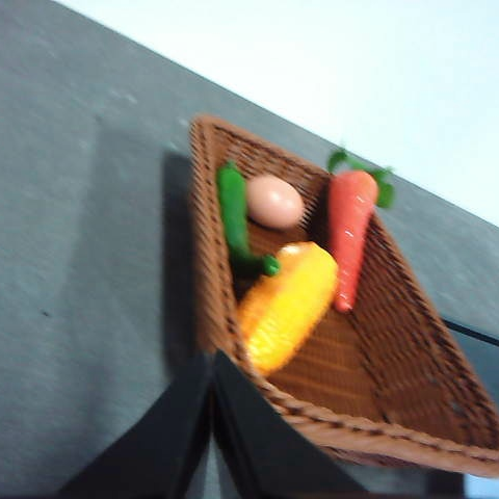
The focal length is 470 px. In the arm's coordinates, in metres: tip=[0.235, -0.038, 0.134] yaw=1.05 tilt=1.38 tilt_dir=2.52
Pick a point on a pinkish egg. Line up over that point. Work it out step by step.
Pinkish egg: pixel (273, 202)
Going straight down, the gripper lands: below the picture
Offset right in the picture: about 0.089 m
Offset up in the picture: about 0.271 m
Picture right, in the arm's axes = (cos(yaw), sin(yaw)) = (cos(1.05), sin(1.05)) = (0.498, 0.867)
Picture up, in the arm's axes = (-sin(yaw), cos(yaw)) = (-0.867, 0.498)
Move = offset right * picture right + offset up * picture up = 0.089 * (0.498, 0.867) + 0.271 * (-0.867, 0.498) = (-0.191, 0.212) m
Goal = tip + move = (0.235, -0.038) + (-0.191, 0.212) = (0.044, 0.174) m
Length of the move = sqrt((-0.191)^2 + 0.212^2) = 0.285 m
Lined up before moving (within 0.02 m)? 0.285 >= 0.02, so no
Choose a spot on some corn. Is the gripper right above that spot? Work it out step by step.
Corn: pixel (285, 304)
Going straight down, the gripper lands: below the picture
Offset right in the picture: about 0.074 m
Offset up in the picture: about 0.123 m
Picture right, in the arm's axes = (cos(yaw), sin(yaw)) = (cos(1.05), sin(1.05)) = (0.498, 0.867)
Picture up, in the arm's axes = (-sin(yaw), cos(yaw)) = (-0.867, 0.498)
Move = offset right * picture right + offset up * picture up = 0.074 * (0.498, 0.867) + 0.123 * (-0.867, 0.498) = (-0.070, 0.125) m
Goal = tip + move = (0.235, -0.038) + (-0.070, 0.125) = (0.165, 0.087) m
Length of the move = sqrt((-0.070)^2 + 0.125^2) = 0.143 m
Lined up (within 0.02 m)? 0.143 >= 0.02, so no
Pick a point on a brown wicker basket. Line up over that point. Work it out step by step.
Brown wicker basket: pixel (381, 389)
Going straight down, the gripper lands: below the picture
Offset right in the picture: about 0.183 m
Offset up in the picture: about 0.137 m
Picture right, in the arm's axes = (cos(yaw), sin(yaw)) = (cos(1.05), sin(1.05)) = (0.498, 0.867)
Picture up, in the arm's axes = (-sin(yaw), cos(yaw)) = (-0.867, 0.498)
Move = offset right * picture right + offset up * picture up = 0.183 * (0.498, 0.867) + 0.137 * (-0.867, 0.498) = (-0.028, 0.227) m
Goal = tip + move = (0.235, -0.038) + (-0.028, 0.227) = (0.207, 0.189) m
Length of the move = sqrt((-0.028)^2 + 0.227^2) = 0.229 m
Lined up before moving (within 0.02 m)? 0.229 >= 0.02, so no
